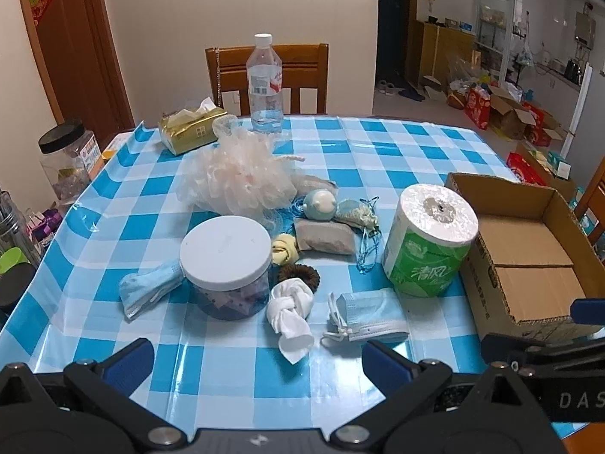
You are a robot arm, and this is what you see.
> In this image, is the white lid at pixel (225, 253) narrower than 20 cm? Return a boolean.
true
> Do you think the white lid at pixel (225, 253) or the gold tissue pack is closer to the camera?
the white lid
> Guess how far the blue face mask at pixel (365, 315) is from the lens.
31.0 cm
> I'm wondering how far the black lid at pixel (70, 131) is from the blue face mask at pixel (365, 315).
53.8 cm
